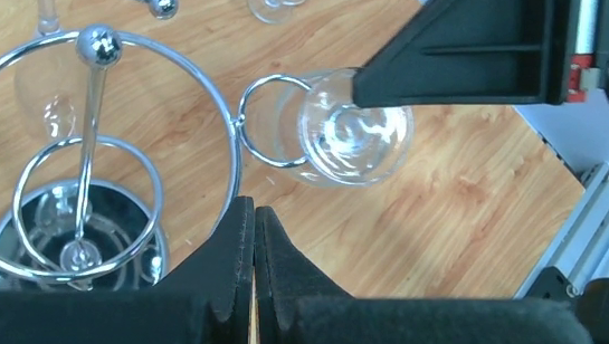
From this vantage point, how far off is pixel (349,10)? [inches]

About 24.2 inches.

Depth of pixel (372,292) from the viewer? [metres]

Approximately 0.496 metres.

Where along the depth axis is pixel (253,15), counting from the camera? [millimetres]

I'd estimate 551 millimetres.

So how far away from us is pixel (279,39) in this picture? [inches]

Around 21.8 inches.

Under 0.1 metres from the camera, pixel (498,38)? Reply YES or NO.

NO

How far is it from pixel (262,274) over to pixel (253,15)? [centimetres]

Close to 50.6 centimetres.

